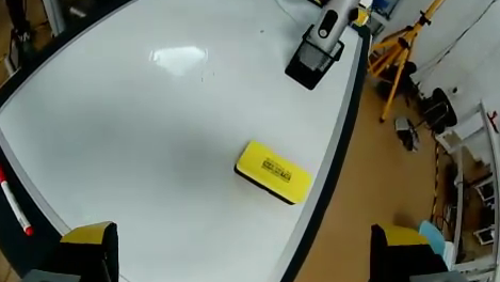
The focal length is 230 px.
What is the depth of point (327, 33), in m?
0.34
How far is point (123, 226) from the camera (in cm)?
24.8
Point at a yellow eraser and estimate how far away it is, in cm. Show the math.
Location: (265, 168)
Edges: (242, 153), (306, 193)
Apparent size = √((306 − 242)² + (193 − 153)²) = 75 px
True size ≈ 11.0 cm
Distance = focal length × true size / apparent size = 230 × 11.0 / 75 = 33.7 cm
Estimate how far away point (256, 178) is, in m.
0.30
